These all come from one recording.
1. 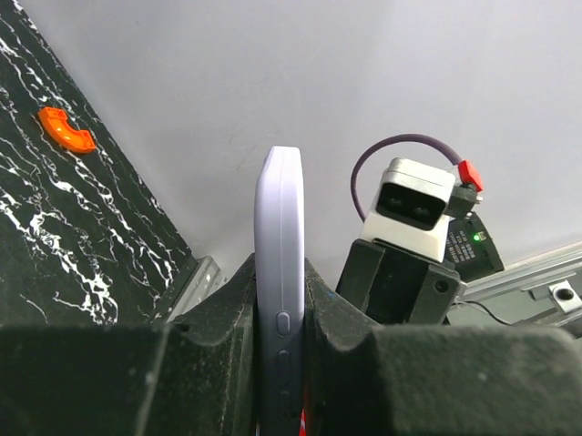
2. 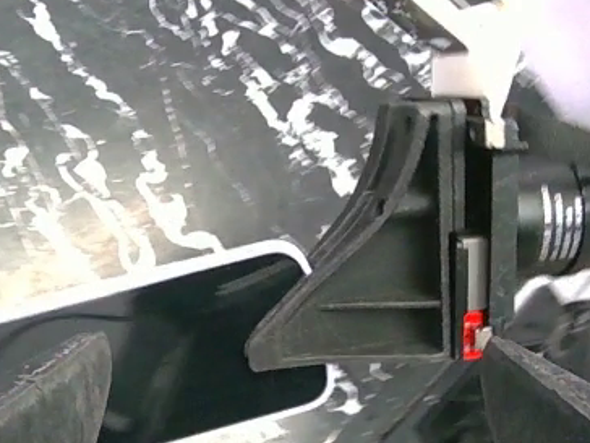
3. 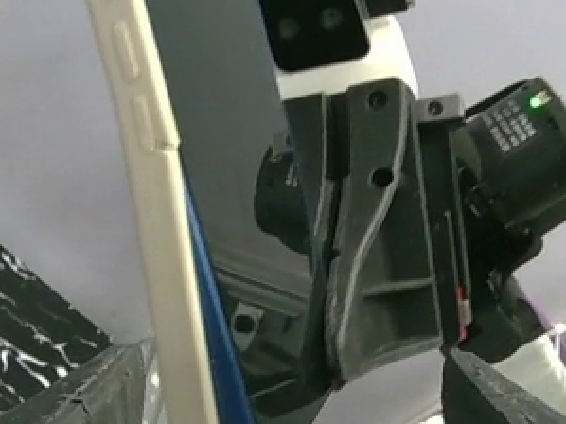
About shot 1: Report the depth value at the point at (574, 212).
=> 67 centimetres
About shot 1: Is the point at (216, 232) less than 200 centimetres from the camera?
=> yep
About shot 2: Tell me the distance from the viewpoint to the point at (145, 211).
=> 45 centimetres
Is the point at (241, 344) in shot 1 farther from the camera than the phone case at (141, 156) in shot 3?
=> nope
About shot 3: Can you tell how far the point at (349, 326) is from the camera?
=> 22 centimetres
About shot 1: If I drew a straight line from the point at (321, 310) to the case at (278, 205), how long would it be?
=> 3 centimetres
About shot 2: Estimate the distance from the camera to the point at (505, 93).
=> 23 centimetres
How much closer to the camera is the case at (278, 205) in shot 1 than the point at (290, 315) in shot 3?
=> 10 centimetres
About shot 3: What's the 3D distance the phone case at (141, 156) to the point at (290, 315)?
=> 7 centimetres
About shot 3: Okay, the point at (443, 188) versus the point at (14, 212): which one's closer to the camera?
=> the point at (443, 188)
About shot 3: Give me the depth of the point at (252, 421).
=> 16 centimetres
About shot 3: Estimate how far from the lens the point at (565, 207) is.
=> 36 centimetres
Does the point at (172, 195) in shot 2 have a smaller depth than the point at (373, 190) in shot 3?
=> nope
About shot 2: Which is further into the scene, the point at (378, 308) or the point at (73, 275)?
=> the point at (73, 275)
